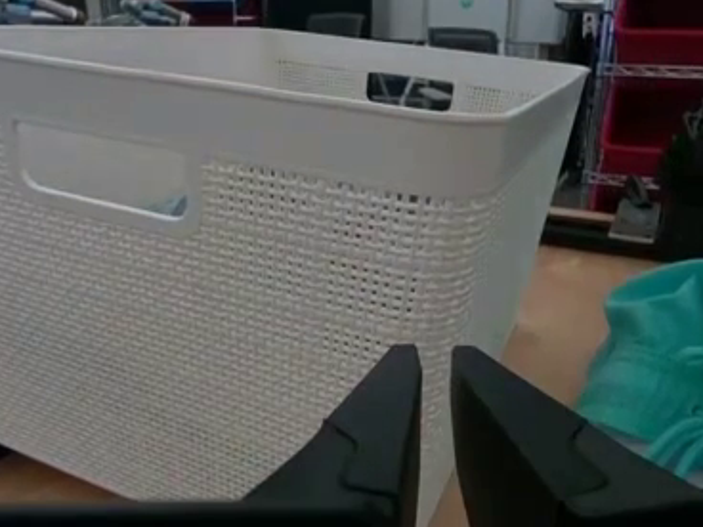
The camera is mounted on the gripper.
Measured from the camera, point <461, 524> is 32.5 cm away.
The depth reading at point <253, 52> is 57.5 cm.
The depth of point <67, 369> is 30.4 cm.
